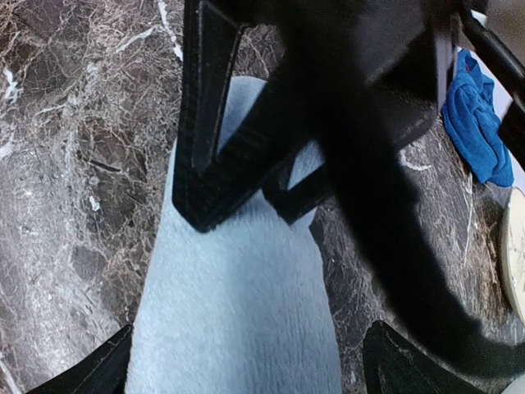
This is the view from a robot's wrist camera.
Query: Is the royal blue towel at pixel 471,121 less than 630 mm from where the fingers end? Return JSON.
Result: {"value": true}
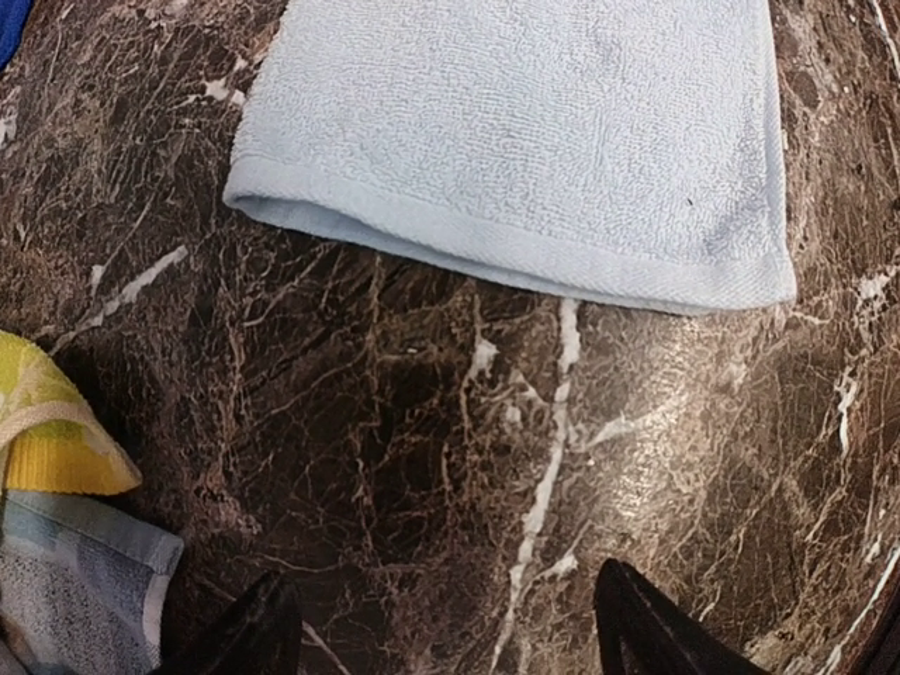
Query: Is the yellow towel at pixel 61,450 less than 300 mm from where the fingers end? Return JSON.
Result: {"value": true}
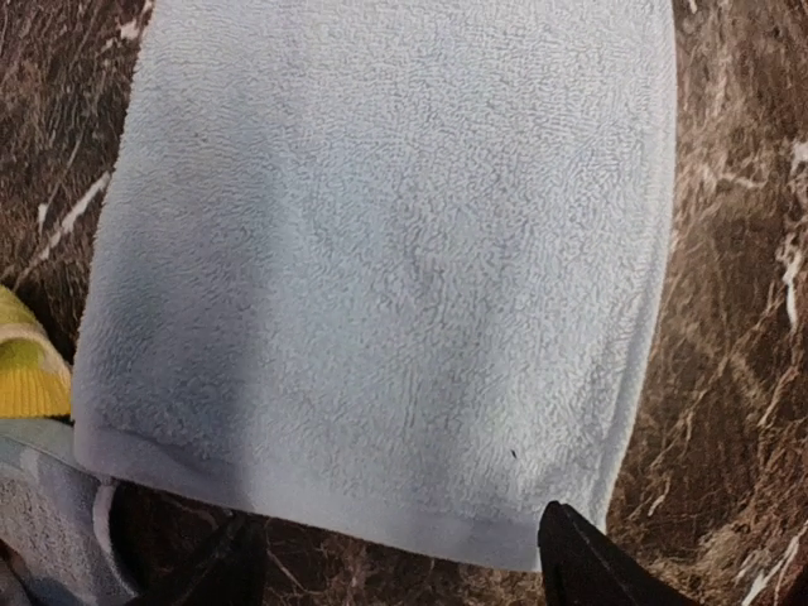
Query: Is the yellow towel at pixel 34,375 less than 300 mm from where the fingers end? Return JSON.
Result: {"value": true}
